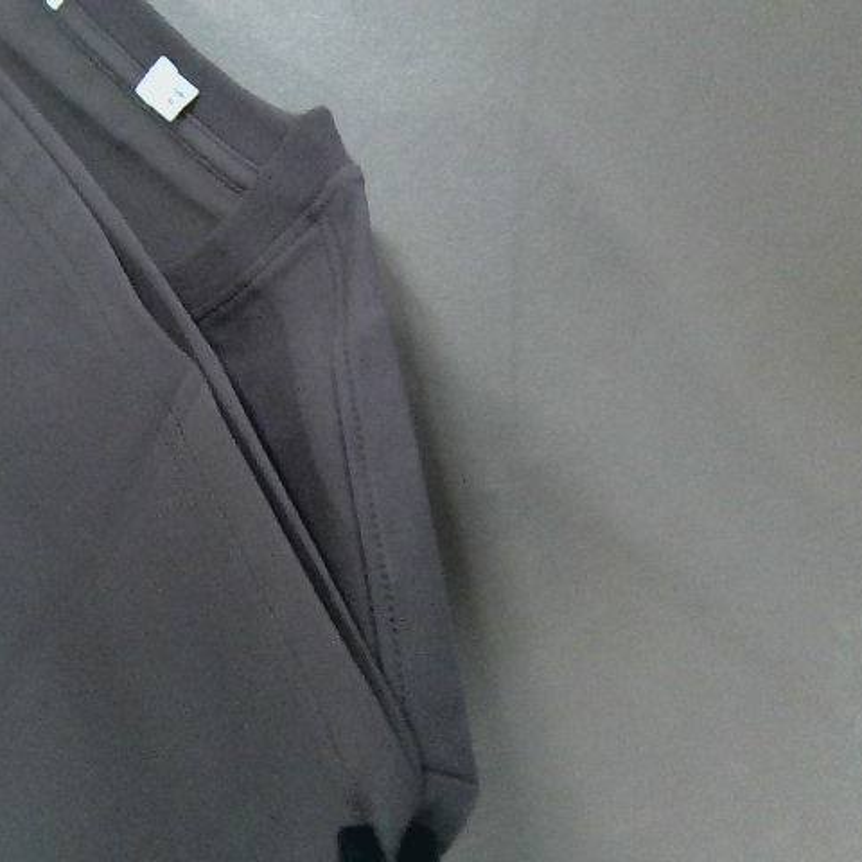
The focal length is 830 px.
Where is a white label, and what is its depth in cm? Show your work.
Position in the image: (164, 88)
Edge pixels: (149, 105), (180, 74)
Size in the image = √((180 − 149)² + (105 − 74)²) = 44 px
Physical size ≈ 1.3 cm
Distance = focal length × physical size / size in the image = 830 × 1.3 / 44 = 24.5 cm
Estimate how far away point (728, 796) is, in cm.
21.2
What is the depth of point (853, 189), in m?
0.211
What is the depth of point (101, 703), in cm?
22.3
